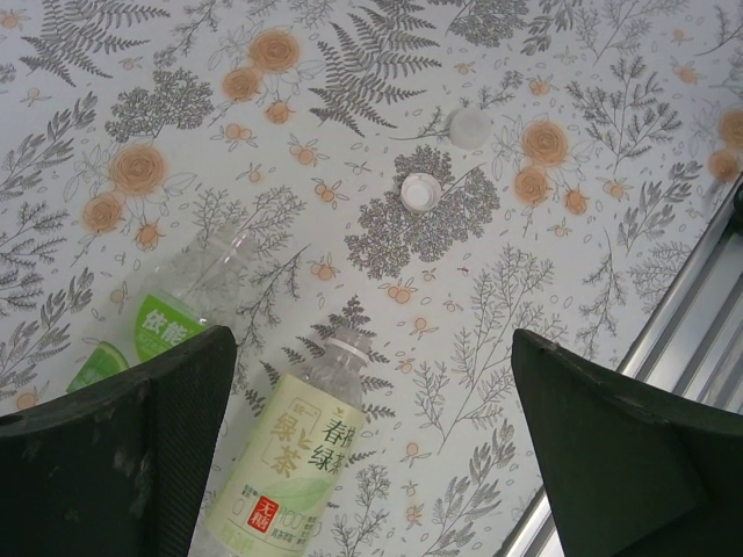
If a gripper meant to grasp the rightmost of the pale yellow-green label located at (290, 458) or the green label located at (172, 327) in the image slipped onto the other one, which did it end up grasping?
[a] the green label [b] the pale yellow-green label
a
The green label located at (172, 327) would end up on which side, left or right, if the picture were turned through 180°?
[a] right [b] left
a
